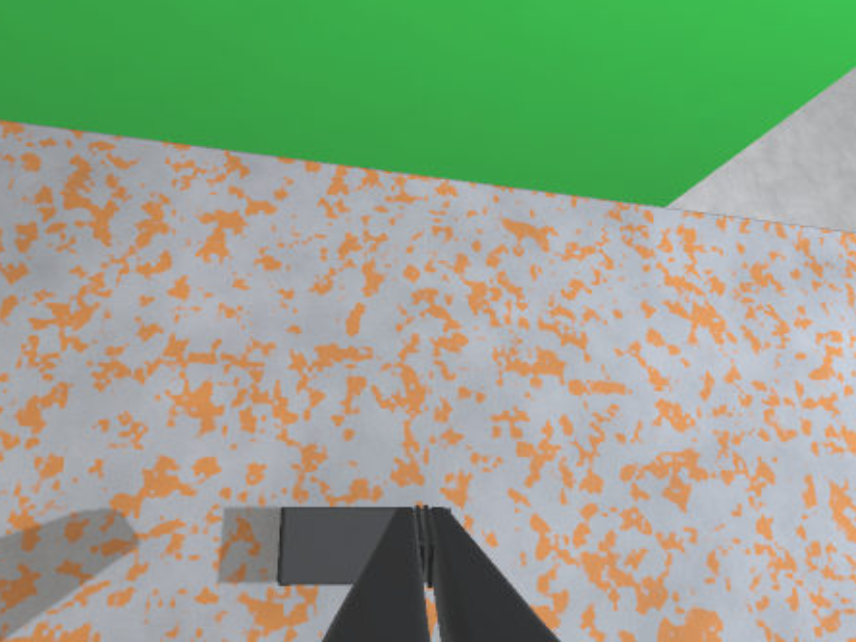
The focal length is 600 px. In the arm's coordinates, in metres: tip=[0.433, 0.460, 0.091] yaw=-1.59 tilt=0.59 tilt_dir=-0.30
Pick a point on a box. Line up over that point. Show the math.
Box: at (328, 542)
Where the gripper would land: (377, 522)
Offset right in the picture ≈ -0.018 m
Offset up in the picture ≈ -0.006 m
Picture right, in the arm's axes = (cos(yaw), sin(yaw)) = (cos(-1.59), sin(-1.59)) = (-0.019, -1.000)
Picture up, in the arm's axes = (-sin(yaw), cos(yaw)) = (1.000, -0.019)
Move = offset right × picture right + offset up × picture up = -0.018 × (-0.019, -1.000) + (-0.006) × (1.000, -0.019) = (-0.006, 0.018) m
Target = tip + move = (0.433, 0.460) + (-0.006, 0.018) = (0.427, 0.478) m
Length of the move = √((-0.006)² + 0.018²) = 0.019 m
Already lined up (within 0.02 m)? 0.019 < 0.02, so yes
